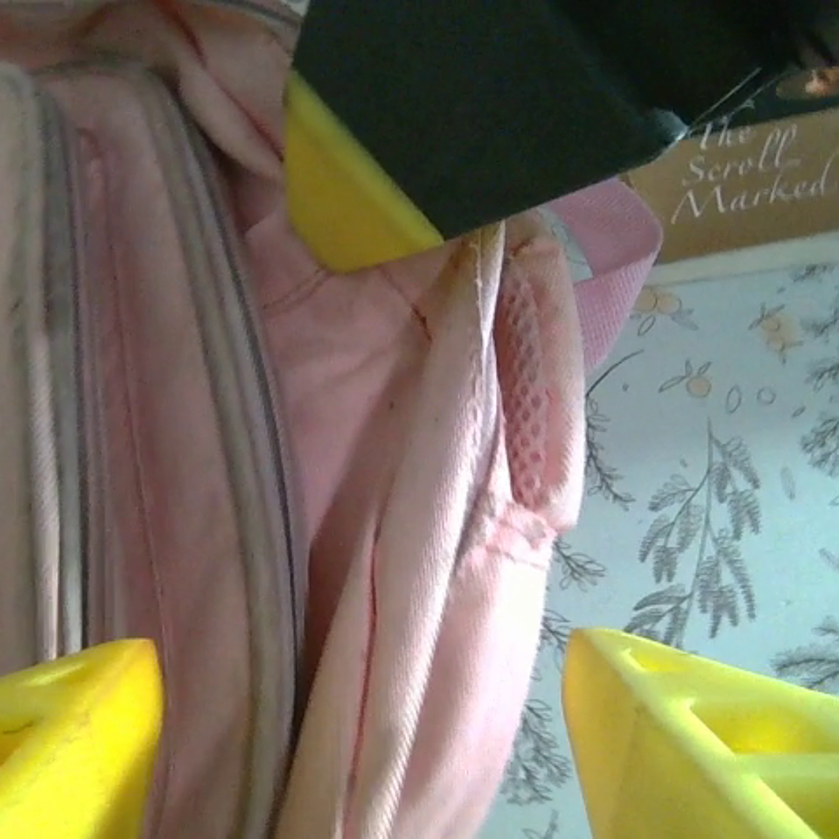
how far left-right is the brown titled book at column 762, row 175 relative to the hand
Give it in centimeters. Right by 16.1 cm.
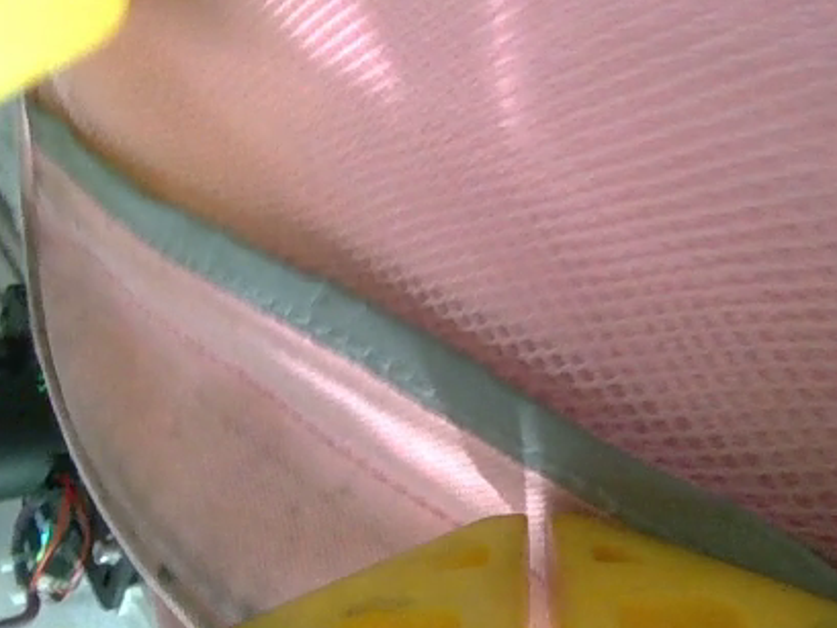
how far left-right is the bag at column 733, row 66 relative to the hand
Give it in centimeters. Right by 1.7 cm.
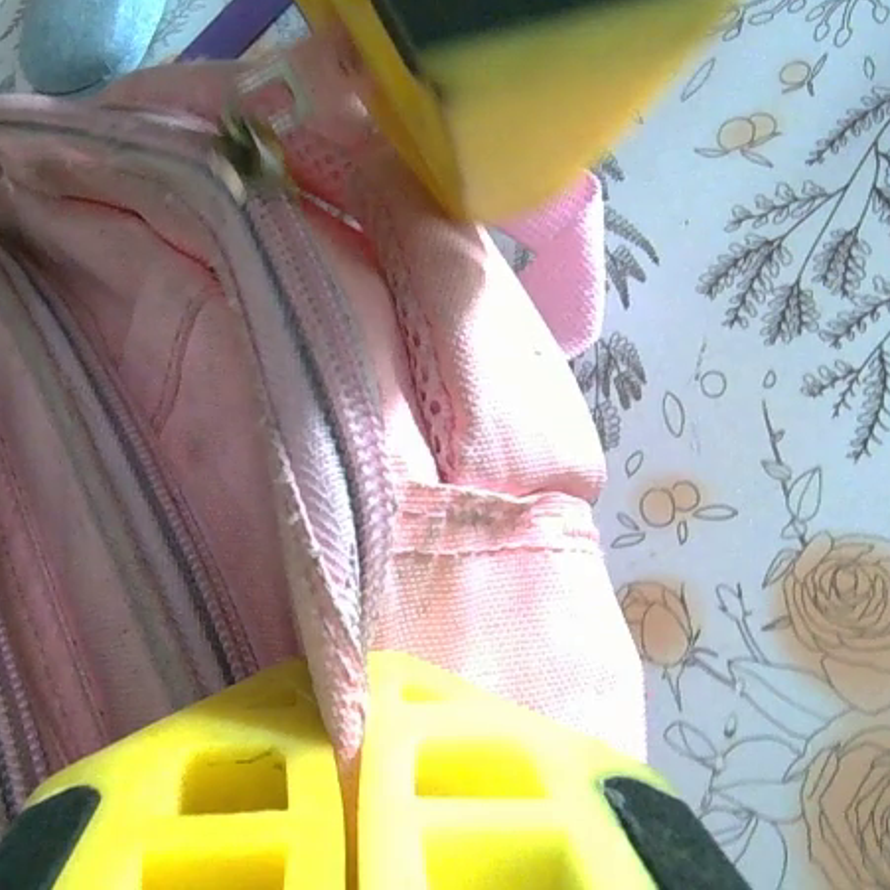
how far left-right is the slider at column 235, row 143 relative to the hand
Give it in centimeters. Left by 1.5 cm.
